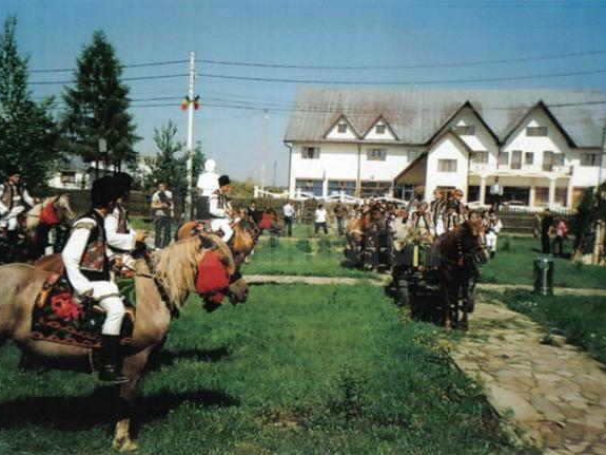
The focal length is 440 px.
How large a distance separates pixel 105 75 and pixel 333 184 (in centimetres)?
2343

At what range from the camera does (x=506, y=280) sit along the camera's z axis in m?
14.9

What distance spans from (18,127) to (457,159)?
129 feet

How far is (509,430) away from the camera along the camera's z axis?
15.3 ft

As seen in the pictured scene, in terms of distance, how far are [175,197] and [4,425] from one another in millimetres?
15140

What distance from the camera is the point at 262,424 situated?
461cm

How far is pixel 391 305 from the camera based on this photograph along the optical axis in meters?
9.95

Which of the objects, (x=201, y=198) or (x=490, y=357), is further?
(x=201, y=198)

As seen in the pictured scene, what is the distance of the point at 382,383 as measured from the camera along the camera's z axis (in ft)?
18.4

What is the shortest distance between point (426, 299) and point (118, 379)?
8.62 m

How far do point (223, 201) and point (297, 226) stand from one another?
22787mm

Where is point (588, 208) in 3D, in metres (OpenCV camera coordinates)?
(13.02, -0.86, 20.44)

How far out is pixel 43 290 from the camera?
3.98 m

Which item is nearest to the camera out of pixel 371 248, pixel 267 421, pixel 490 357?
pixel 267 421

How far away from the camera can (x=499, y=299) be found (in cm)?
1196

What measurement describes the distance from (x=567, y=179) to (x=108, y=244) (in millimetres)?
51030

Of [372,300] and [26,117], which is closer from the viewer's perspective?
[372,300]

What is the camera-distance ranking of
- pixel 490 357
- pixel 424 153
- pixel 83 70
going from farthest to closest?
pixel 424 153 → pixel 83 70 → pixel 490 357

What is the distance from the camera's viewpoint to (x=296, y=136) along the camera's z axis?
152 feet

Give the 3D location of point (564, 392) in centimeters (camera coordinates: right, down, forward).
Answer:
(341, 215, 585)

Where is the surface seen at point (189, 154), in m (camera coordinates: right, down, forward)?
(-5.21, -3.33, 20.22)

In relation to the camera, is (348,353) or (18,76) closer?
(348,353)

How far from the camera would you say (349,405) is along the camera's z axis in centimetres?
493
